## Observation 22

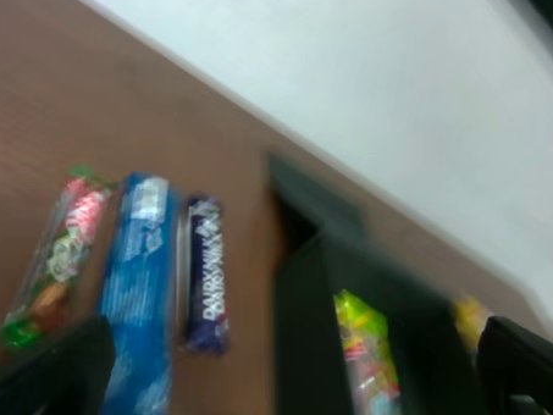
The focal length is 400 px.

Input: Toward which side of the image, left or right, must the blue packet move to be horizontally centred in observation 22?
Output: right
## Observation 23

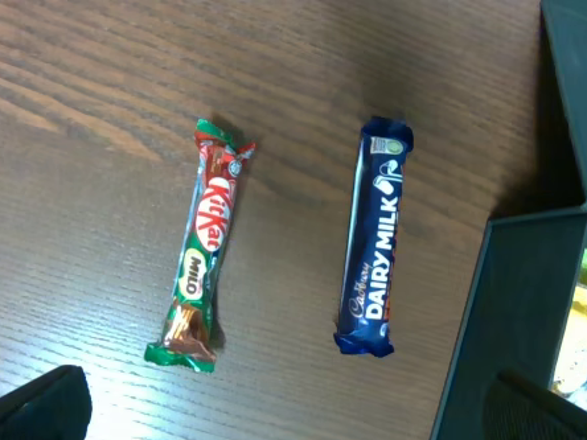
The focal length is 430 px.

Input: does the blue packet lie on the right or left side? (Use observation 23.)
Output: right
